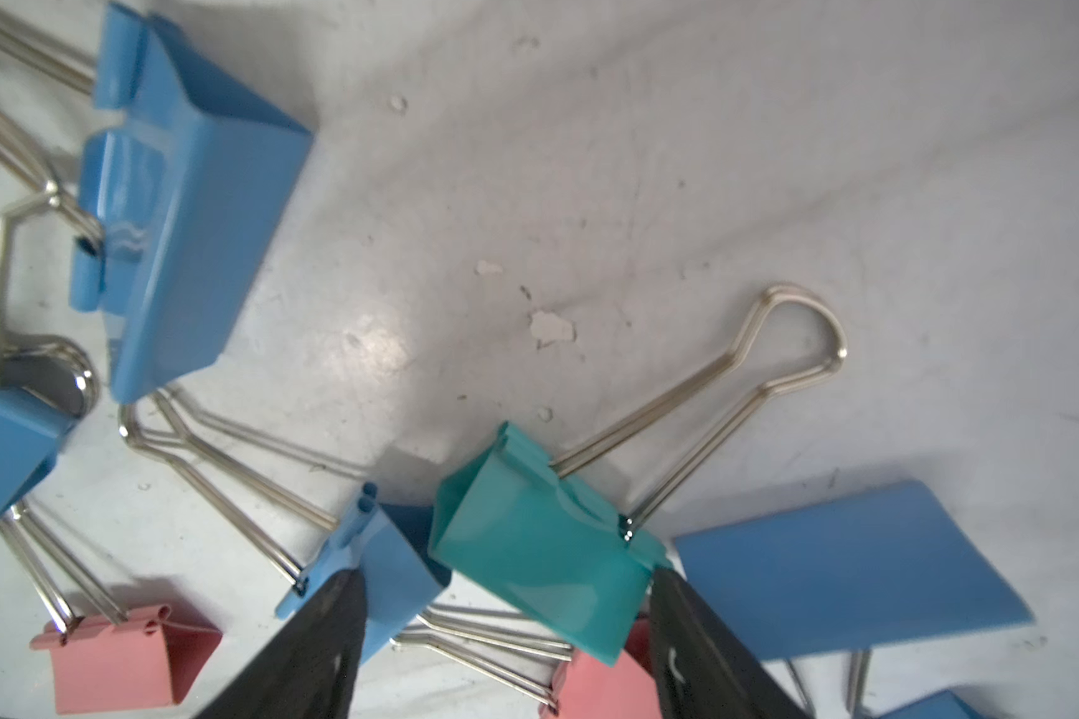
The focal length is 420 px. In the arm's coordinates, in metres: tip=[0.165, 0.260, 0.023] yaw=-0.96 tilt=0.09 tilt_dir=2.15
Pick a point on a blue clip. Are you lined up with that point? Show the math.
Blue clip: at (390, 563)
Spot straight below the gripper: (514, 552)
Offset right in the image ≈ -0.025 m
Offset up in the image ≈ 0.011 m, after correcting for the viewing angle (in raw pixels, the point is below the landing spot)
Image right, in the arm's axes = (cos(yaw), sin(yaw)) = (cos(-0.96), sin(-0.96)) = (0.574, -0.819)
Image up, in the arm's axes = (-sin(yaw), cos(yaw)) = (0.819, 0.574)
Move = offset right × image right + offset up × image up = -0.025 × (0.574, -0.819) + 0.011 × (0.819, 0.574) = (-0.005, 0.027) m
Goal = tip + move = (0.165, 0.260) + (-0.005, 0.027) = (0.160, 0.287) m
Length of the move = √((-0.005)² + 0.027²) = 0.027 m
Lined up (within 0.02 m)? 0.027 ≥ 0.02, so no
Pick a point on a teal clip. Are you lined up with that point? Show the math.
Teal clip: at (539, 549)
Spot straight below the gripper: (514, 552)
Offset right in the image ≈ 0.007 m
Offset up in the image ≈ 0.015 m
Image right, in the arm's axes = (cos(yaw), sin(yaw)) = (cos(-0.96), sin(-0.96)) = (0.574, -0.819)
Image up, in the arm's axes = (-sin(yaw), cos(yaw)) = (0.819, 0.574)
Move = offset right × image right + offset up × image up = 0.007 × (0.574, -0.819) + 0.015 × (0.819, 0.574) = (0.016, 0.003) m
Goal = tip + move = (0.165, 0.260) + (0.016, 0.003) = (0.181, 0.263) m
Length of the move = √(0.016² + 0.003²) = 0.016 m
Lined up (within 0.02 m)? 0.016 < 0.02, so yes
